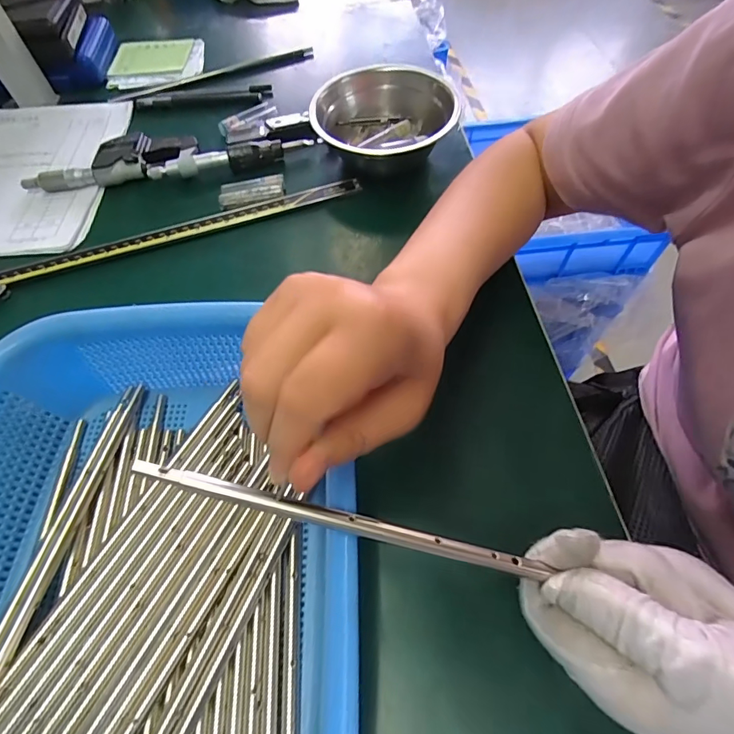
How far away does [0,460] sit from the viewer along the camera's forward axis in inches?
10.66

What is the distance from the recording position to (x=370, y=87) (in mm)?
407

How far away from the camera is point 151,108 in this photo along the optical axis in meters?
0.455

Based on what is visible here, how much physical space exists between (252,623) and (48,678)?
3.79 inches

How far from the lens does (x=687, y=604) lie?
0.185 meters

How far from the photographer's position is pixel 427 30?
1.647 meters

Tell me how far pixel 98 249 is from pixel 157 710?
1.045 ft

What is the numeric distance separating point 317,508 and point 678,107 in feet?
0.802

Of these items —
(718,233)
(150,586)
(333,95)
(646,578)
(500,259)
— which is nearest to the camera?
(646,578)

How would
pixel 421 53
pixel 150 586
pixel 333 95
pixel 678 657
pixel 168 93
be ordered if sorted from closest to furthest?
pixel 678 657
pixel 150 586
pixel 333 95
pixel 168 93
pixel 421 53

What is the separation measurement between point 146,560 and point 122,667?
4.5 cm

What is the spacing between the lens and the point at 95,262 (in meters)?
0.366

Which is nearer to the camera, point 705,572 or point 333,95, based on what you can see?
point 705,572

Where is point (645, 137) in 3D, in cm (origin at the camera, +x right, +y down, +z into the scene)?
(14.1, -11.7, 22.5)

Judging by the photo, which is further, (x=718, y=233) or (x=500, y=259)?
(x=500, y=259)

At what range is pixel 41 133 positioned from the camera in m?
0.443

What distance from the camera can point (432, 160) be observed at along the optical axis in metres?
0.403

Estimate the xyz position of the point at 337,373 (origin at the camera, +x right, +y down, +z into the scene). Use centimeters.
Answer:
(-1.0, 0.1, 15.3)

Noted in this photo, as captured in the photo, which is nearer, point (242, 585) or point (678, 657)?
point (678, 657)

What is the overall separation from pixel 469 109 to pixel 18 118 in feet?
4.651

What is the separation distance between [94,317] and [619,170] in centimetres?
30.5

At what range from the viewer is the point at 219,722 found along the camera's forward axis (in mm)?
227

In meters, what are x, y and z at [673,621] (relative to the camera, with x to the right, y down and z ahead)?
(0.108, 0.089, 0.176)
